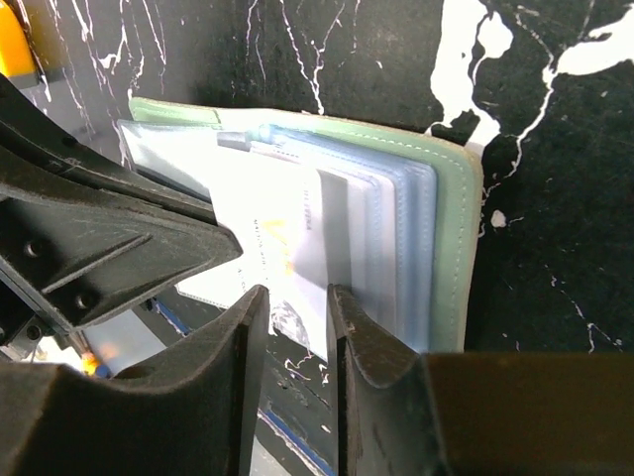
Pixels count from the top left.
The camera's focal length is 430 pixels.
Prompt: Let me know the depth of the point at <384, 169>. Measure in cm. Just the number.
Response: 11.2

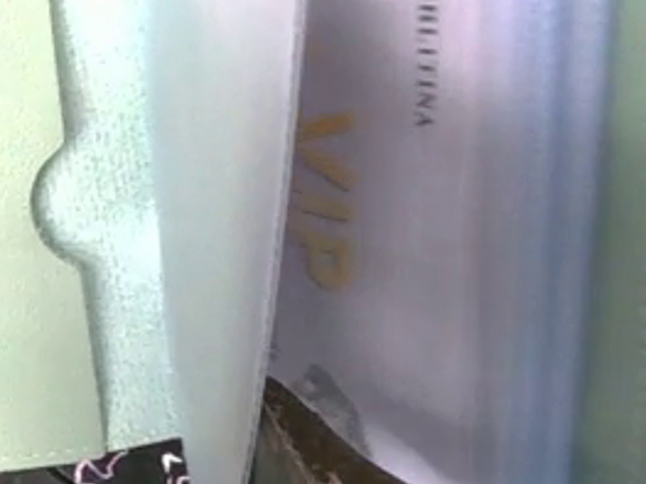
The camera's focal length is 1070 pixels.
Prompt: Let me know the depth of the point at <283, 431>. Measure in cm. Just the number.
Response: 11.8

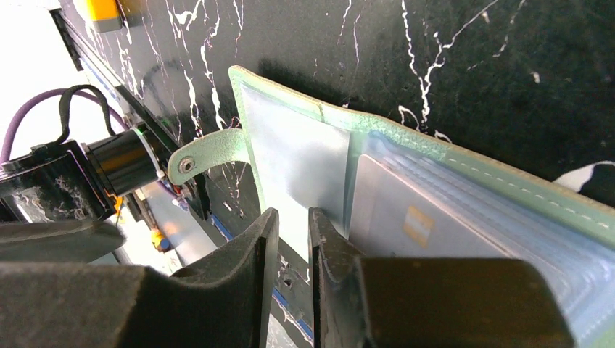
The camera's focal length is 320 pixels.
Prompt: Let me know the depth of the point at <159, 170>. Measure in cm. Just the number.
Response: 33.8

